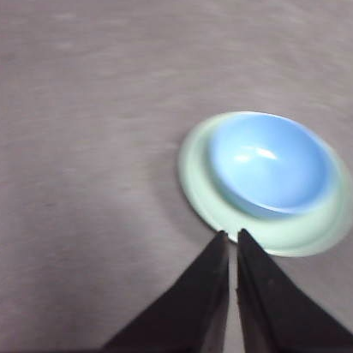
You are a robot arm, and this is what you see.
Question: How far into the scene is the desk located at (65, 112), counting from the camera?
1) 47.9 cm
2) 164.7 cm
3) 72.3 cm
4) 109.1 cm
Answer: 1) 47.9 cm

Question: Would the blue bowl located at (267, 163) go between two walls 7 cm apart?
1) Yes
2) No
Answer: 2) No

